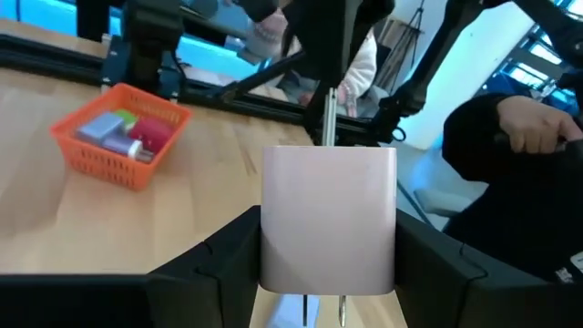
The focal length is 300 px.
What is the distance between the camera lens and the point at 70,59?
0.501 m

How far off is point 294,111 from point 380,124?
0.840 ft

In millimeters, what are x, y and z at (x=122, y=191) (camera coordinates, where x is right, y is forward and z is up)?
(-213, 363, -31)

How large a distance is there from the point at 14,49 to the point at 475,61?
11.501ft

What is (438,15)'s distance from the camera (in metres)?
3.390

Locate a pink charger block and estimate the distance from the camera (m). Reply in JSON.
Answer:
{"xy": [328, 221], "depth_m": 0.088}

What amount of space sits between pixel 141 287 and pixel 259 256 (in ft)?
0.197

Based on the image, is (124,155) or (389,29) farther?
(389,29)

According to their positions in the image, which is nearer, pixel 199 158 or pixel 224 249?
pixel 224 249

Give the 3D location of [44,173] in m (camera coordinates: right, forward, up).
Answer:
(-0.288, 0.336, -0.008)

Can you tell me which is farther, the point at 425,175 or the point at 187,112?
the point at 425,175

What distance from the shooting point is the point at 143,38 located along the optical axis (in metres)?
0.454

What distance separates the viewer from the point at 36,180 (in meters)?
0.326

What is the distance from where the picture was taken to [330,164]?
0.089 meters

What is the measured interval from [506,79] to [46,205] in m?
4.045

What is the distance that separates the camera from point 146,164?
36.4 centimetres

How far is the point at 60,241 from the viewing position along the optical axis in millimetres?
288

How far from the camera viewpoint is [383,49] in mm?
3660
